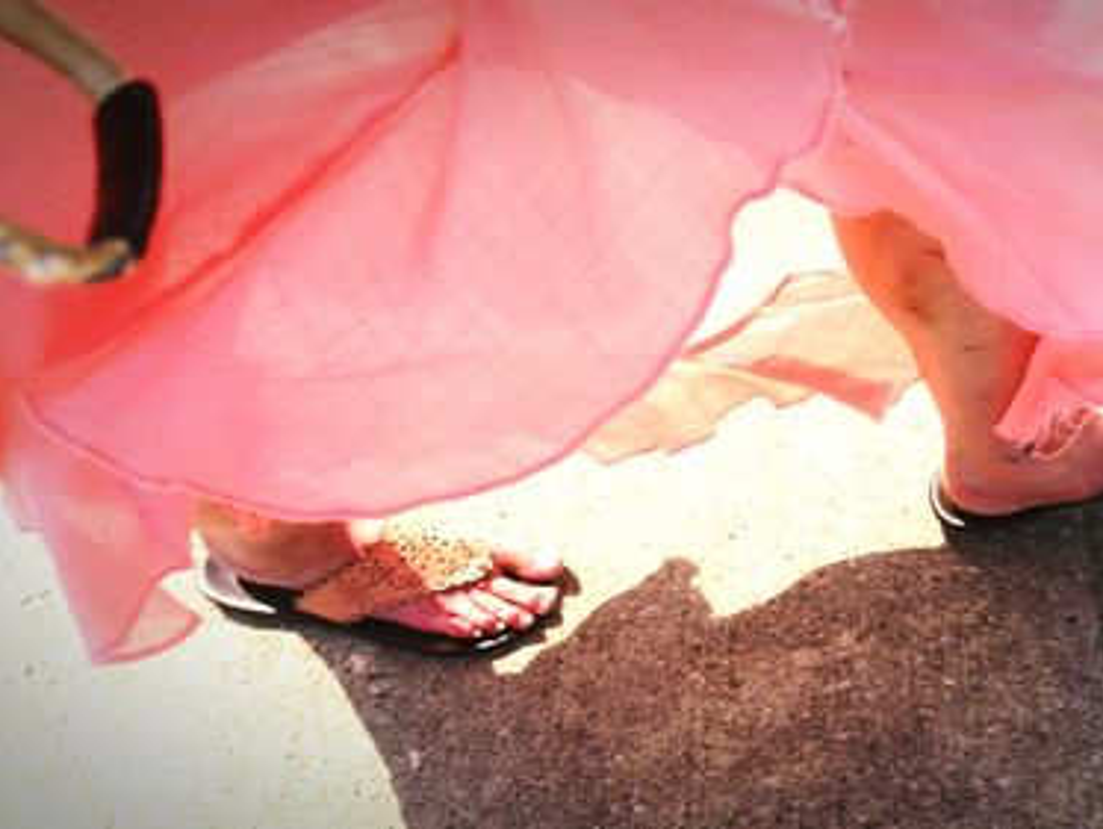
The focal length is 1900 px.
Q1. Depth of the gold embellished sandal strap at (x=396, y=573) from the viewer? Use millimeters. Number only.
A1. 1155

